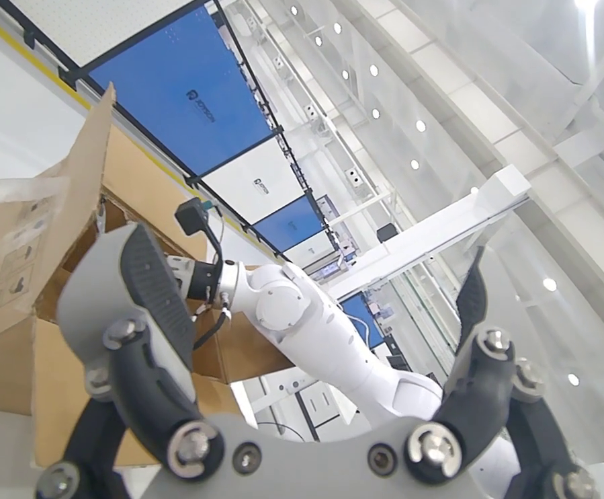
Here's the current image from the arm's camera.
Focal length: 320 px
Prompt: Please report the distance between the lens and the point at 417,194. Report lengths in cm.
Response: 773

Prompt: Given the point at 145,132 and the point at 136,16, return the one closer to the camera.
Response: point at 136,16

Prompt: Between the point at 535,250 and the point at 406,340, which is at greater depth?
Response: point at 406,340

Prompt: Judge whether the point at 570,153 lies more than 1100cm away from the camera.
Response: no

Prompt: What is the depth value of the point at 299,28? Report lengths in cm.
Response: 791

Prompt: Quick check: how far is the point at 299,28 from the point at 417,194? Report lengths in cm.
Response: 525

